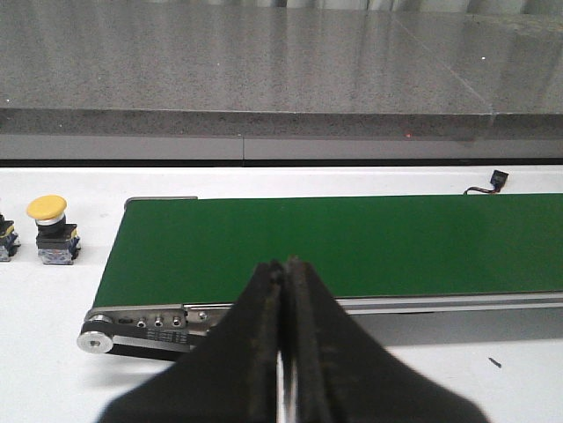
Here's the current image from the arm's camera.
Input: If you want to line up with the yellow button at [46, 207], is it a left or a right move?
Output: Left
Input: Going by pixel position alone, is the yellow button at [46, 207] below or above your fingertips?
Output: Above
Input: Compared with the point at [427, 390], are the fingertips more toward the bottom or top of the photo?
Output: Top
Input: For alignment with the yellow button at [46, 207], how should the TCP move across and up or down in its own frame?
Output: 9.6 inches to the left; 4.1 inches down
